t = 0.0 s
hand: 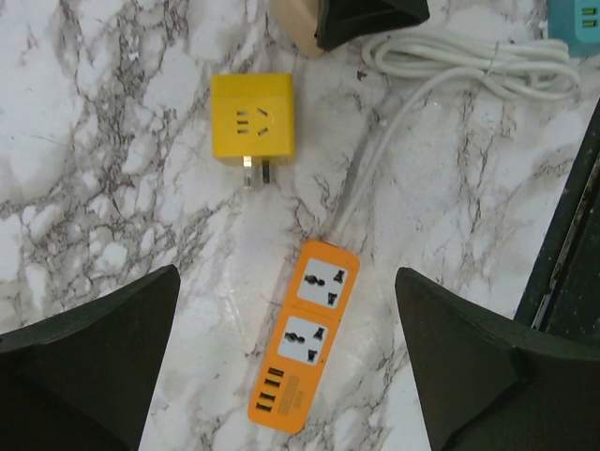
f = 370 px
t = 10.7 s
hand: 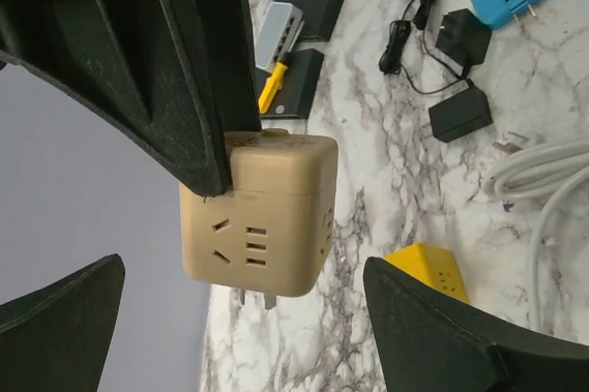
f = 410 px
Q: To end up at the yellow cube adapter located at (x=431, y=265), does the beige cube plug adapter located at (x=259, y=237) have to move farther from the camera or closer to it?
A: Farther.
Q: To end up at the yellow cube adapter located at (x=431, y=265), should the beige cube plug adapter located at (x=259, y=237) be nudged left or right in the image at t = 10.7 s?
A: Right.
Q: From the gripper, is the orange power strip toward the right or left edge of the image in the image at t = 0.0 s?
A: Right.
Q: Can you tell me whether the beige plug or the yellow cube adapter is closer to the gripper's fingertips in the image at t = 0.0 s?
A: The yellow cube adapter.
